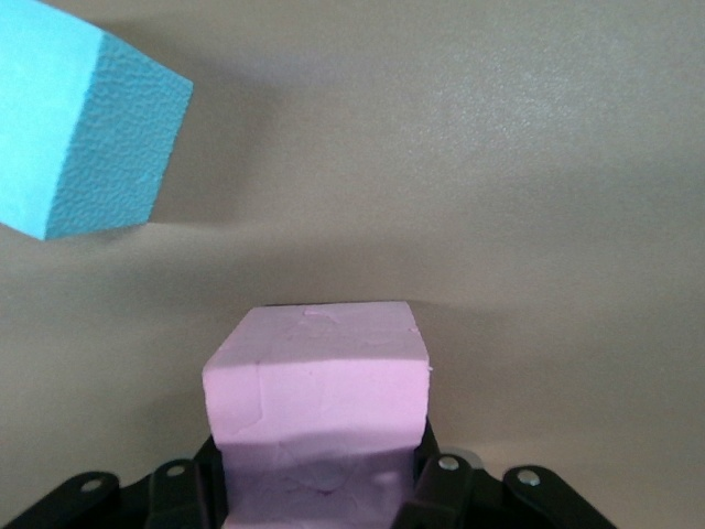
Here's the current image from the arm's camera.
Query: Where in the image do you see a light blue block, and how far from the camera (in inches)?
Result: (82, 132), 4 inches
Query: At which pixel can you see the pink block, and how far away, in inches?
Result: (317, 386), 5 inches
